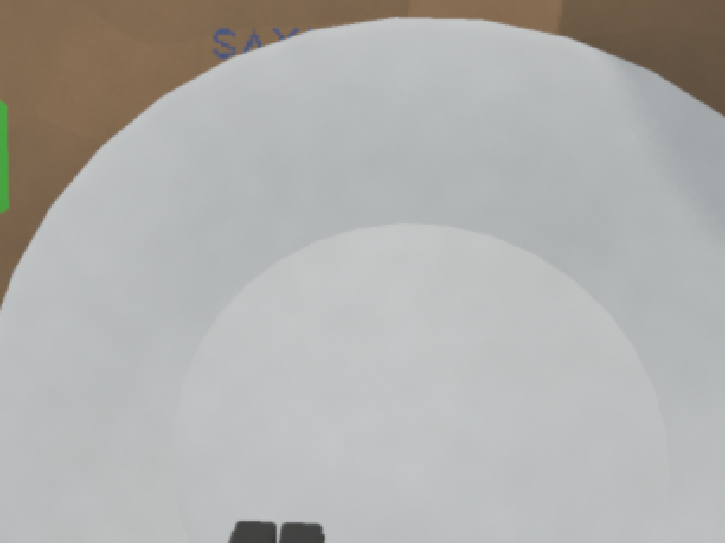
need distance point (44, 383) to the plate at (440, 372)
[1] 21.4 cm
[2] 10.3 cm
[2] 10.3 cm
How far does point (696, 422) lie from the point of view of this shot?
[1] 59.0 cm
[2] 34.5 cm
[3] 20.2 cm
[3] 20.2 cm
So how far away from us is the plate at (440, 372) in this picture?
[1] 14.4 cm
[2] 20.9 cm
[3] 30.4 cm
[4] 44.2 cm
[2] 20.9 cm
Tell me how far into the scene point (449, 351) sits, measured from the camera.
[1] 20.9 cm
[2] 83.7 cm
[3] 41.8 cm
[1] 20.9 cm
